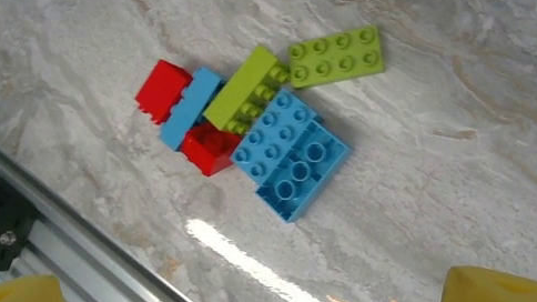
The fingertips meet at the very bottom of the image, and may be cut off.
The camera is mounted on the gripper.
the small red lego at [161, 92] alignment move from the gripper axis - left by 7 cm, then down by 4 cm
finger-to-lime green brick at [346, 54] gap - 23 cm
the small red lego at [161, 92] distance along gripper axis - 24 cm
